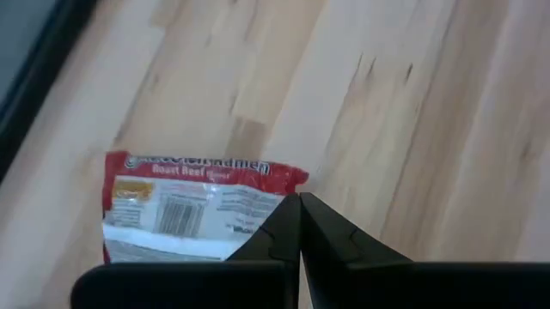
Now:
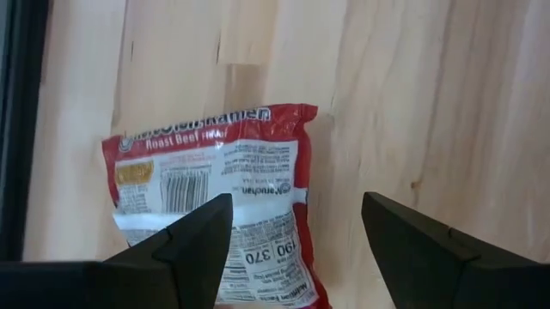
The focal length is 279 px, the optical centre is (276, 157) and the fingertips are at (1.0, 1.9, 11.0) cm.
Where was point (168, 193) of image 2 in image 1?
[163, 215]
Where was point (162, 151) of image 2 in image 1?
[167, 177]
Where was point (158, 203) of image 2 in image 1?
[151, 222]
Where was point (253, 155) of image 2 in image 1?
[247, 200]
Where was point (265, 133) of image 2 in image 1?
[261, 184]
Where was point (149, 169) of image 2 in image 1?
[150, 190]
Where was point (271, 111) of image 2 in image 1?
[270, 167]
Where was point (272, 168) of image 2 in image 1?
[261, 214]
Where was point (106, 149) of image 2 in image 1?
[109, 161]
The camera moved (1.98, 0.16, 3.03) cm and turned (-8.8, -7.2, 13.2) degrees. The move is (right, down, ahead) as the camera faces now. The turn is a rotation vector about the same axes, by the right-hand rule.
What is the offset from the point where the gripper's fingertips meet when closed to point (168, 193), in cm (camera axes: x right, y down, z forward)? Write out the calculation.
In image 1: (163, 215)
Lens distortion: small
With the camera's turn undone = (163, 215) rotated by (8.8, 7.2, -13.2) degrees = (214, 189)
Shift in x = 214 - 168 = 46 px
Pixels from centre = 214 - 276 = -62 px
Depth = (focal length * move right - pixels from centre * move ahead) / shift = (279 * 1.98 - (-62) * 3.03) / 46 = (552.42 - (-187.86)) / 46 = 740.28 / 46 = 16.1 cm
Right of the camera = (x - centre x) * depth / focal length = (168 - 276) * 16.1 / 279 = -6.2 cm
Down from the camera = (y - centre y) * depth / focal length = (193 - 157) * 16.1 / 279 = 2.1 cm
From the fingertips = (right, down, depth) - fingertips = (-6.2, 2.1, 16.1) - (1.0, 1.9, 11.0) = (-7.2, 0.2, 5.1) cm
Would the fingertips close on that exact spot? no
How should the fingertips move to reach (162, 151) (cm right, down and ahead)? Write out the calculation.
In image 1: (167, 177)
Lens distortion: small
With the camera's turn undone = (167, 177) rotated by (8.8, 7.2, -13.2) degrees = (208, 154)
Shift in x = 208 - 162 = 46 px
Pixels from centre = 208 - 276 = -68 px
Depth = (focal length * move right - pixels from centre * move ahead) / shift = (279 * 1.98 - (-68) * 3.03) / 46 = (552.42 - (-206.04)) / 46 = 758.46 / 46 = 16.5 cm
Right of the camera = (x - centre x) * depth / focal length = (162 - 276) * 16.5 / 279 = -6.7 cm
Down from the camera = (y - centre y) * depth / focal length = (151 - 157) * 16.5 / 279 = -0.4 cm
From the fingertips = (right, down, depth) - fingertips = (-6.7, -0.4, 16.5) - (1.0, 1.9, 11.0) = (-7.7, -2.3, 5.5) cm
Would the fingertips close on that exact spot? no
